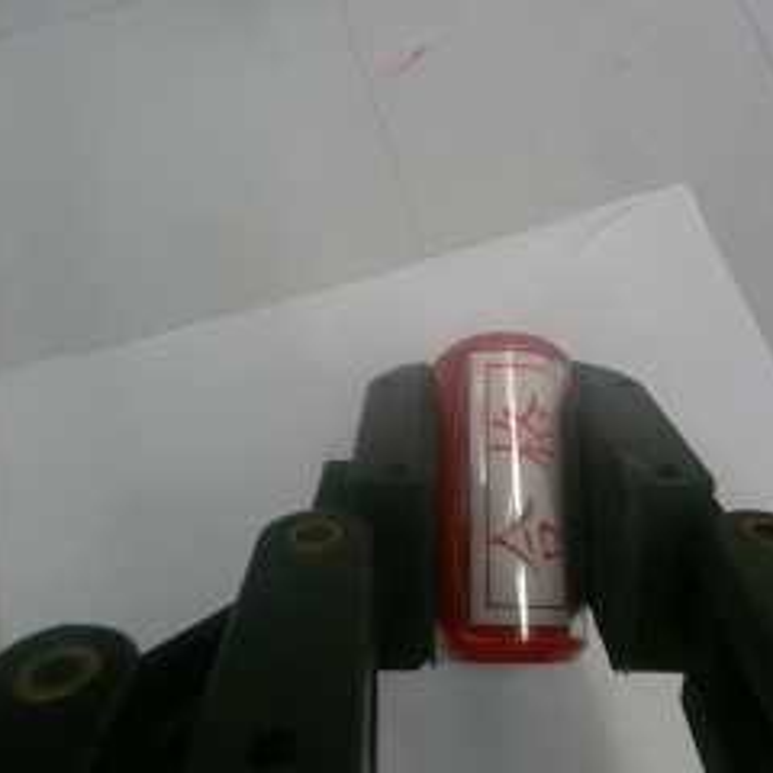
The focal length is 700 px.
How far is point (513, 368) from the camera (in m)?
0.093
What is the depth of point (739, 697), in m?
0.064
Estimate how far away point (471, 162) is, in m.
0.156
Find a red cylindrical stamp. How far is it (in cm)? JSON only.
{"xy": [507, 520], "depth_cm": 8.4}
